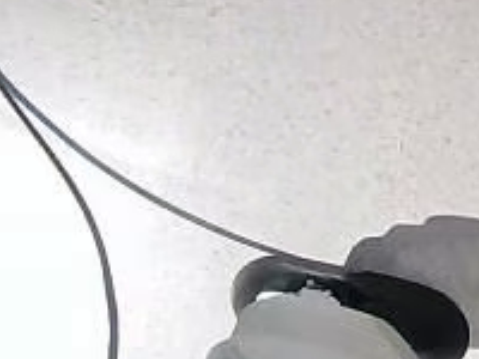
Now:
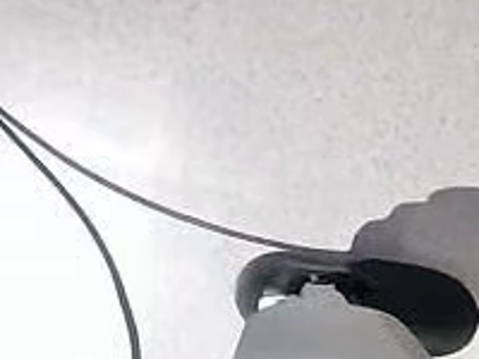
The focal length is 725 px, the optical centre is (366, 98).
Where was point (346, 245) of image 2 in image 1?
[342, 258]
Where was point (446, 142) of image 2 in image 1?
[449, 162]
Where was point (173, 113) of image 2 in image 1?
[186, 113]
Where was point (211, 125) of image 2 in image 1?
[222, 127]
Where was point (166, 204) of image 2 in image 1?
[171, 202]
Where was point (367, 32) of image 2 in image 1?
[379, 49]
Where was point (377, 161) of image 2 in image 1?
[379, 175]
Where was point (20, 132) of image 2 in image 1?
[36, 120]
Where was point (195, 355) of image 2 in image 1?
[186, 351]
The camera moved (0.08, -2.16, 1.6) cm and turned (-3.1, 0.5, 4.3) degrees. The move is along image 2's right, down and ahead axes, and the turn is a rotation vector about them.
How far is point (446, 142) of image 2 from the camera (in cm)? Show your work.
Same point in image 1: (449, 162)
Lens distortion: small
Without the rotation = (449, 162) rotated by (3.1, -0.5, -4.3) degrees = (445, 116)
Shift in y = 116 - 142 = -26 px
Pixels from centre = 116 - 98 = 18 px
Depth = (focal length · move down - pixels from centre · move ahead) / shift = (725 · (-2.16) - 18 · 1.6) / (-26) = (-1566 - 28.8) / (-26) = -1594.8 / (-26) = 61.3 cm
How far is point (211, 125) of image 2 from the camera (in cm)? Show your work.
Same point in image 1: (222, 127)
Lens distortion: small
Without the rotation = (222, 127) rotated by (3.1, -0.5, -4.3) degrees = (217, 99)
Shift in y = 99 - 125 = -26 px
Pixels from centre = 99 - 98 = 1 px
Depth = (focal length · move down - pixels from centre · move ahead) / shift = (725 · (-2.16) - 1 · 1.6) / (-26) = (-1566 - 1.6) / (-26) = -1567.6 / (-26) = 60.3 cm
